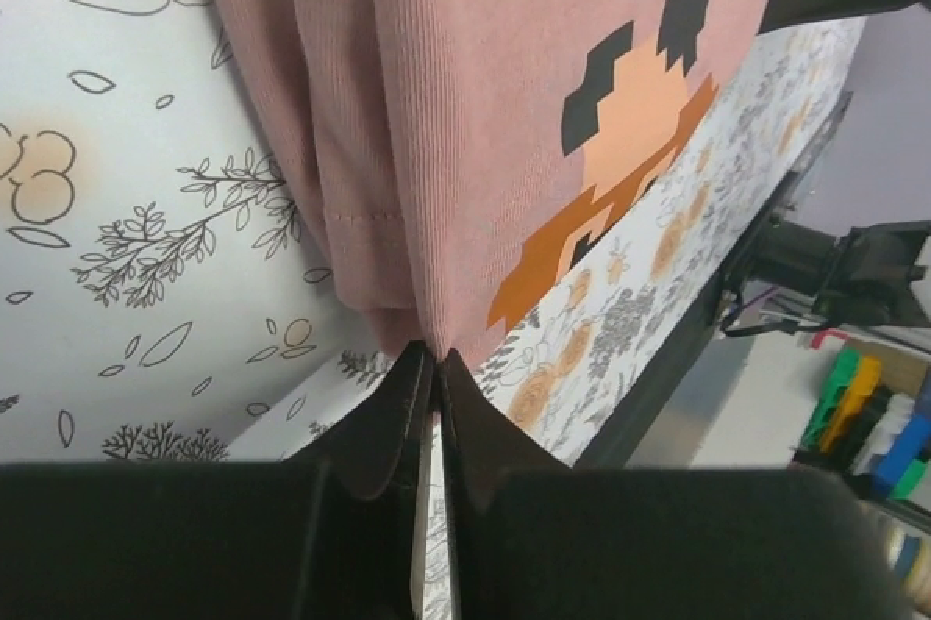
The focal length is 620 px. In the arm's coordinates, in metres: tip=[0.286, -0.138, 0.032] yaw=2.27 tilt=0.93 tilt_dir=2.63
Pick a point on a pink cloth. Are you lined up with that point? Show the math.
Pink cloth: pixel (544, 44)
Where the gripper would land if lowered vertically: (372, 325)
Offset right in the image ~ 0.024 m
Offset up in the image ~ 0.070 m
Image right, in the arm's axes = (cos(yaw), sin(yaw)) = (cos(2.27), sin(2.27)) = (-0.644, 0.765)
Image up, in the arm's axes = (-sin(yaw), cos(yaw)) = (-0.765, -0.644)
Move = offset right * image right + offset up * image up = 0.024 * (-0.644, 0.765) + 0.070 * (-0.765, -0.644) = (-0.069, -0.027) m
Target = tip + move = (0.286, -0.138) + (-0.069, -0.027) = (0.217, -0.165) m
Distance to move = sqrt((-0.069)**2 + (-0.027)**2) = 0.074 m
Lined up (within 0.02 m)? 0.074 >= 0.02, so no
